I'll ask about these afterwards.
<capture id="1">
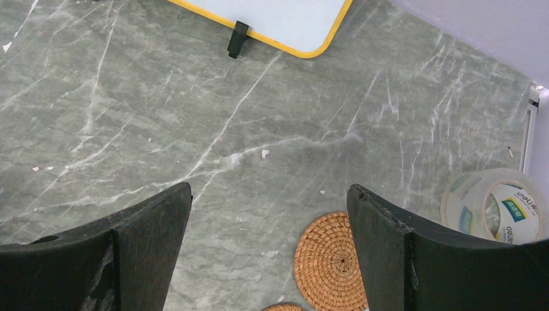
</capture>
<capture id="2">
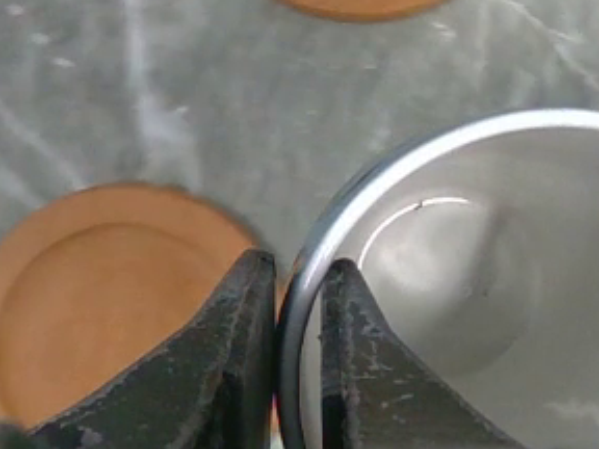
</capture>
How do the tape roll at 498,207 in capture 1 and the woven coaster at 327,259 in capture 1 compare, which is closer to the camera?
The woven coaster
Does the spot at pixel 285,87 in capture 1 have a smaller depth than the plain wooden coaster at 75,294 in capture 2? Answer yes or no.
No
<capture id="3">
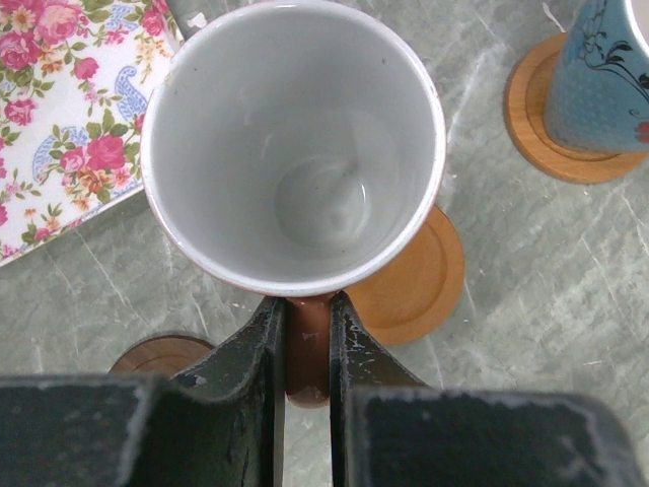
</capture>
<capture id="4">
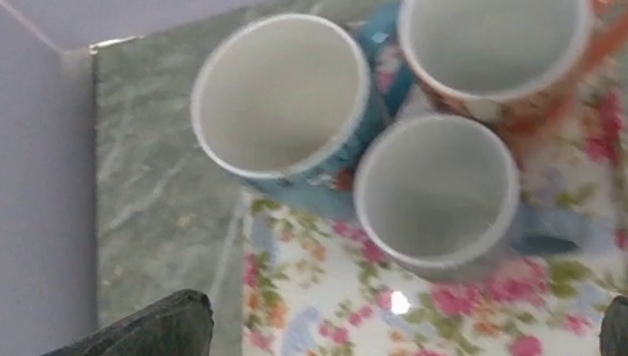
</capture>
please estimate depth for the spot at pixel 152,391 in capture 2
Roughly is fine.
~4 inches
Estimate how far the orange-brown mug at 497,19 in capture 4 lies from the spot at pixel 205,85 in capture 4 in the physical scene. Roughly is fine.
~6 inches
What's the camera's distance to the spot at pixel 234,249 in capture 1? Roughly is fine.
~11 inches
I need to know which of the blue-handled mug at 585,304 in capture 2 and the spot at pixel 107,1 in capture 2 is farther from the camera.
The spot at pixel 107,1 in capture 2
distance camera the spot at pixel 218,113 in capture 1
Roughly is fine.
~12 inches
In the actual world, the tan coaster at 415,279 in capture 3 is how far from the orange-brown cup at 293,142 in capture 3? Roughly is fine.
~5 inches
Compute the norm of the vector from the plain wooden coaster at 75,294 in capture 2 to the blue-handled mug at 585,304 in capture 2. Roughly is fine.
~5 inches
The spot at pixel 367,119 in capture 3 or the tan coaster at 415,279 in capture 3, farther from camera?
The tan coaster at 415,279 in capture 3
